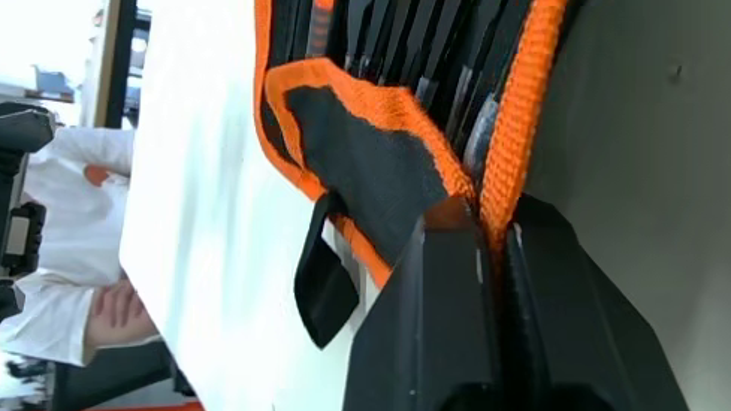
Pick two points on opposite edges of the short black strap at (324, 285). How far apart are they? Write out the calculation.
Real size ≈ 4.5 cm
Opposite edges: (314, 206), (332, 338)
Size in the image = √((332 − 314)² + (338 − 206)²) = 133 px
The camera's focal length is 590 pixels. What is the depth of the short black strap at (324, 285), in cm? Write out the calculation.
Distance from the camera = focal length × real size ÷ size in the image = 590 × 4.5 ÷ 133 = 20.0 cm
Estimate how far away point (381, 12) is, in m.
0.17
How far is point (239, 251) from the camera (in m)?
0.32
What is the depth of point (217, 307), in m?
0.35
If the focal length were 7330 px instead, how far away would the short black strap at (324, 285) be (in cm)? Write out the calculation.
Distance from the camera = focal length × real size ÷ size in the image = 7330 × 4.5 ÷ 133 = 248.0 cm
